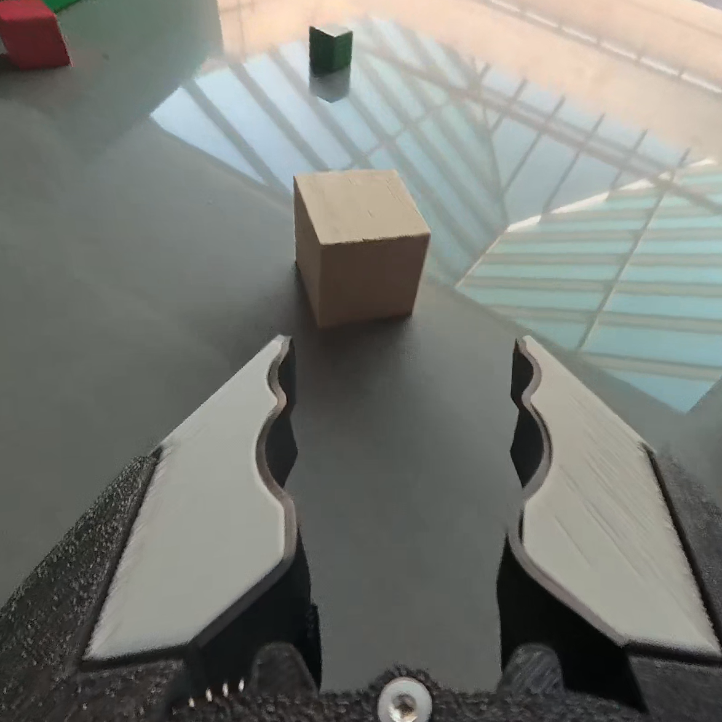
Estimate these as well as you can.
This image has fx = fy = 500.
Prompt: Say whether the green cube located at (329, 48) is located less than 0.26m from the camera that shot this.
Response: no

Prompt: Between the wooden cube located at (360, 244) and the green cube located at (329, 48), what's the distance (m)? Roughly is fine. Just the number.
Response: 0.28

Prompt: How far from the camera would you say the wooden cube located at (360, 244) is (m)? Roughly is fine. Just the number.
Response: 0.21

